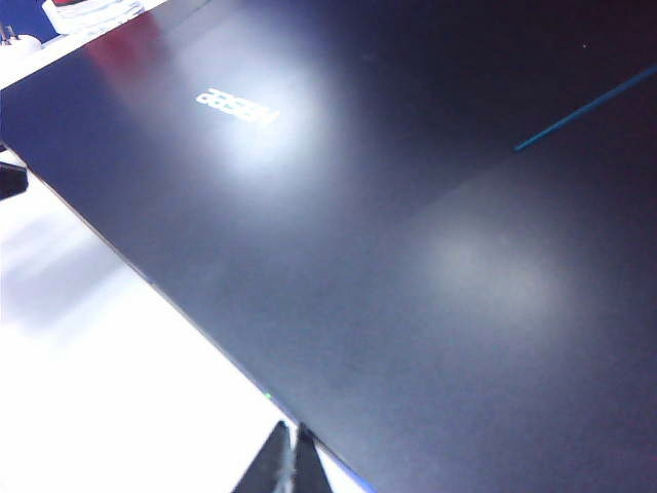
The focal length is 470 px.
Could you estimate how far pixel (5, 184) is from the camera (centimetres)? 21.4
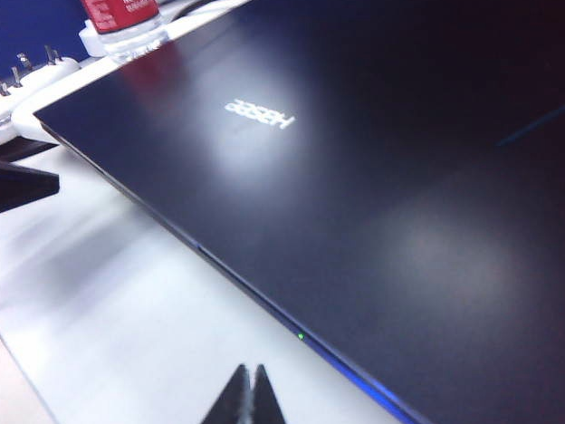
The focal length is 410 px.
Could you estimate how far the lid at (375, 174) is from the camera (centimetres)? 16.4
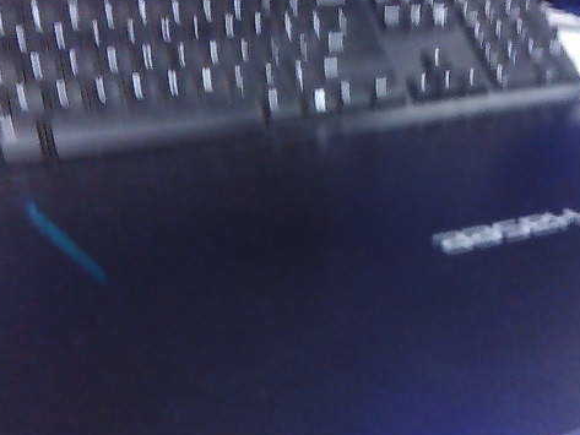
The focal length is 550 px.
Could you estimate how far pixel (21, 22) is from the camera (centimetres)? 32.2
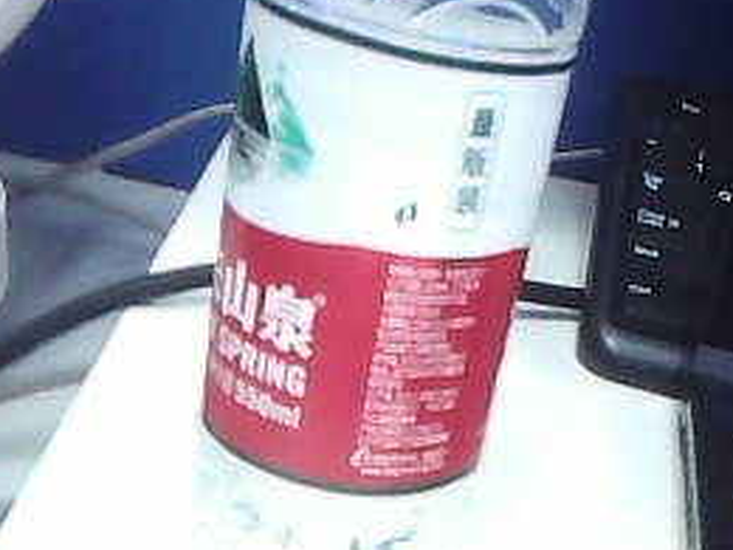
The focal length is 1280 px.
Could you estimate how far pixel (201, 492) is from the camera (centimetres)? 26.8
